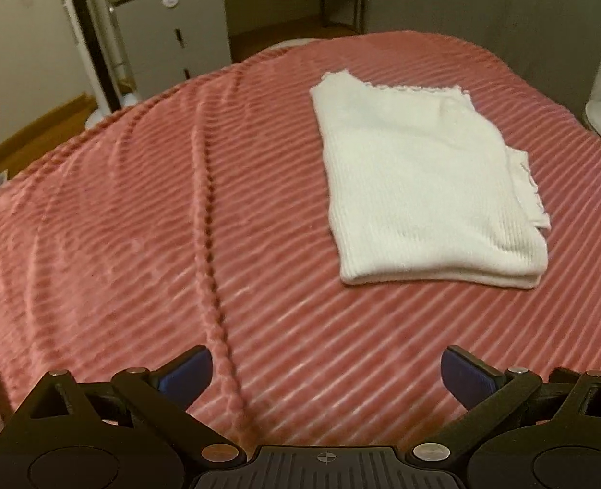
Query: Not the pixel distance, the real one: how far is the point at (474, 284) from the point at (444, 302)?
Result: approx 0.036 m
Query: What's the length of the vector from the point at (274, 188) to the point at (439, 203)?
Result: approx 0.156 m
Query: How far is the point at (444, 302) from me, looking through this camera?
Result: Maybe 0.272 m.
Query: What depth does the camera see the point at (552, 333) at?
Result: It's about 0.251 m away.
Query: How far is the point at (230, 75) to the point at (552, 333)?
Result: That's roughly 0.506 m.
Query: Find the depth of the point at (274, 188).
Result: 0.347 m, roughly.
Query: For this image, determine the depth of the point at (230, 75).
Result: I'd estimate 0.474 m.
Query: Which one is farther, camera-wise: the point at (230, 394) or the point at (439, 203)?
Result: That's the point at (439, 203).
